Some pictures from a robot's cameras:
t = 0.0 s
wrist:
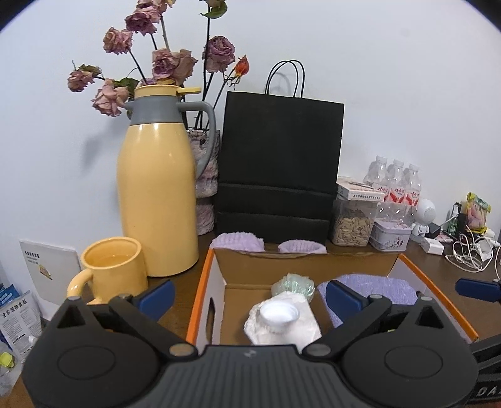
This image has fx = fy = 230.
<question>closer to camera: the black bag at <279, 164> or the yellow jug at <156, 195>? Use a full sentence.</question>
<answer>Depth-wise, of the black bag at <279, 164> and the yellow jug at <156, 195>, the nearer is the yellow jug.</answer>
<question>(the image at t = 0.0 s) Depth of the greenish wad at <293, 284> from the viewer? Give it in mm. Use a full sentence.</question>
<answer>The distance between the lens and the greenish wad at <293, 284> is 296 mm.</answer>
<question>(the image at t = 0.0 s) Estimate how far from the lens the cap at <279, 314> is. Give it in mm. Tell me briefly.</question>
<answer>The cap at <279, 314> sits 221 mm from the camera.</answer>
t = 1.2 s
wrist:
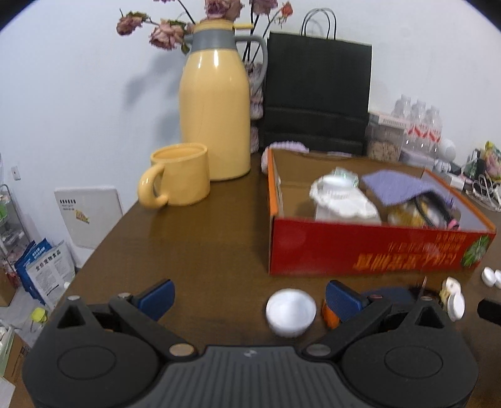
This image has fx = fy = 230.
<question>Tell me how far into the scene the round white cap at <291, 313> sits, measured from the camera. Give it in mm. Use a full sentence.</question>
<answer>Relative to the camera, the round white cap at <291, 313> sits at a depth of 179 mm.</answer>
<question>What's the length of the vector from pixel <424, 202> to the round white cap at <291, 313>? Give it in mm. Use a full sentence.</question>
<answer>The round white cap at <291, 313> lies at a distance from pixel <424, 202> of about 262 mm.</answer>
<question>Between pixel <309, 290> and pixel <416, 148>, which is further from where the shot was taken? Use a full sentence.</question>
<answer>Comparing how far pixel <416, 148> and pixel <309, 290> are from the camera, the farther is pixel <416, 148>.</answer>
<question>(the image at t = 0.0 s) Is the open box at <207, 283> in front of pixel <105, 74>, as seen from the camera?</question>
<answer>yes</answer>
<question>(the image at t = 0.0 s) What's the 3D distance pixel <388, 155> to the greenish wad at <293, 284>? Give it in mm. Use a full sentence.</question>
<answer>The Euclidean distance from pixel <388, 155> to the greenish wad at <293, 284> measures 519 mm.</answer>
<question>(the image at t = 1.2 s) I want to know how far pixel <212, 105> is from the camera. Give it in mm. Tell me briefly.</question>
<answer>The scene depth at pixel <212, 105> is 359 mm.</answer>
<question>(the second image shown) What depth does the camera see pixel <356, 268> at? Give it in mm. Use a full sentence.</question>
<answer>Relative to the camera, pixel <356, 268> sits at a depth of 222 mm.</answer>
